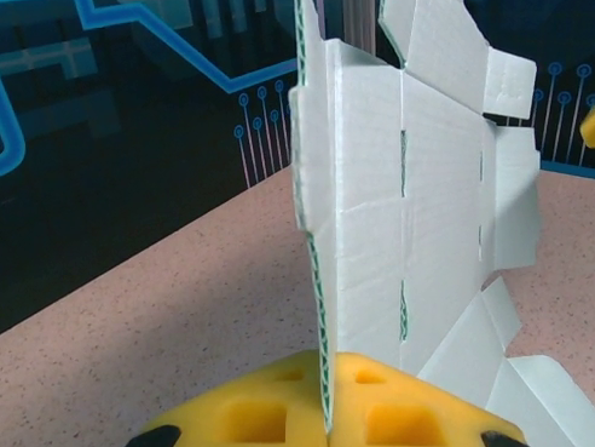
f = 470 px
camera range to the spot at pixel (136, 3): 48.7 cm
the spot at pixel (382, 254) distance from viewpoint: 12.5 cm
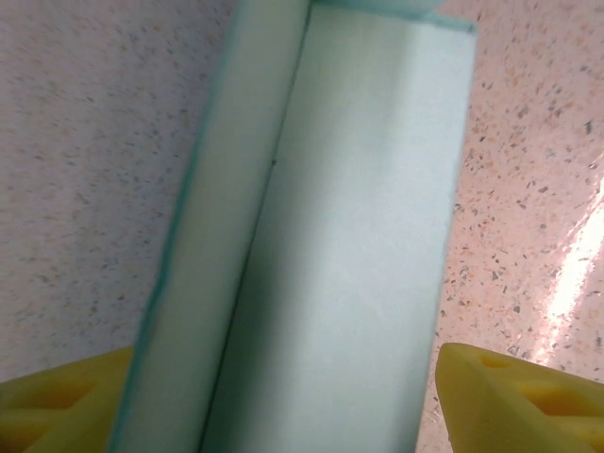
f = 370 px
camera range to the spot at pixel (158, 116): 21.0 cm
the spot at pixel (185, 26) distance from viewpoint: 20.9 cm
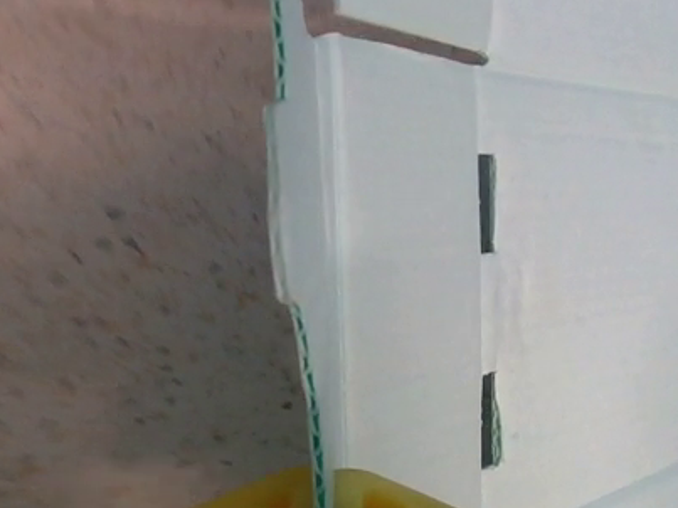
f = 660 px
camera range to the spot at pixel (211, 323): 16.6 cm
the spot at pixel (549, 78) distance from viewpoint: 15.1 cm
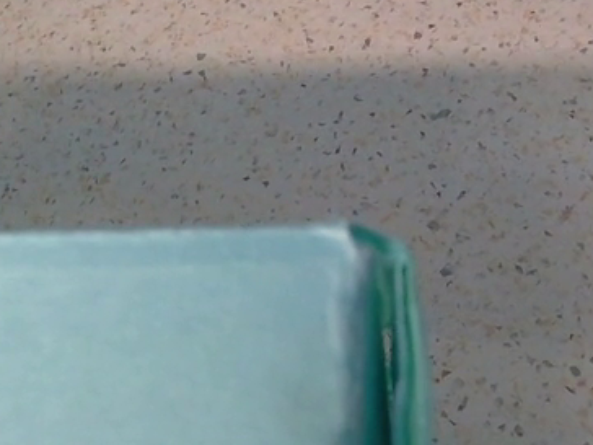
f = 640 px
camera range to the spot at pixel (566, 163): 20.7 cm
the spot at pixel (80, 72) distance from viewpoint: 30.0 cm
